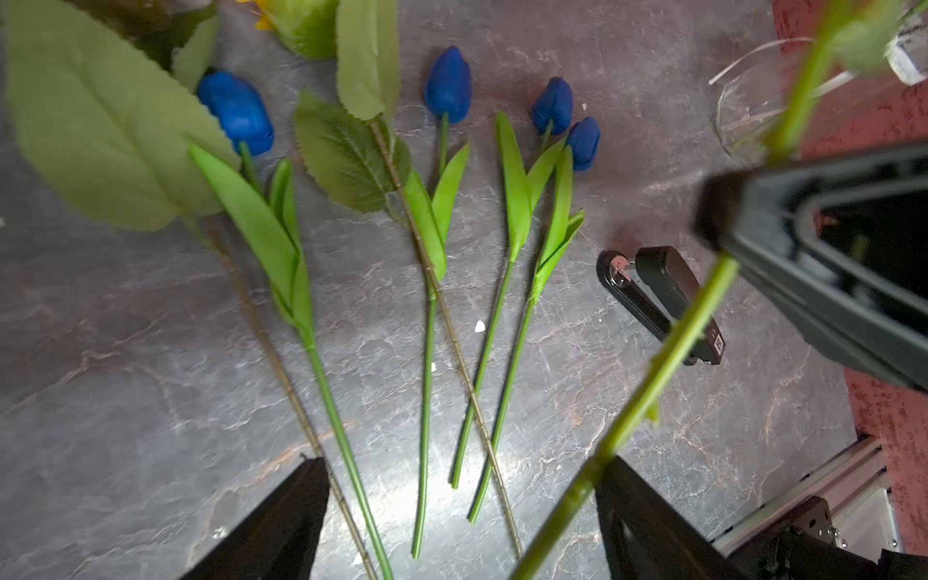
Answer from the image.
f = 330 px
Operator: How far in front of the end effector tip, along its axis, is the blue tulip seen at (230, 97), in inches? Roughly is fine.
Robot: About 5 inches
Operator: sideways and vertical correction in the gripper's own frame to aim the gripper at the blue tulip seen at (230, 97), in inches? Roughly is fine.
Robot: Left 5 inches; up 4 inches
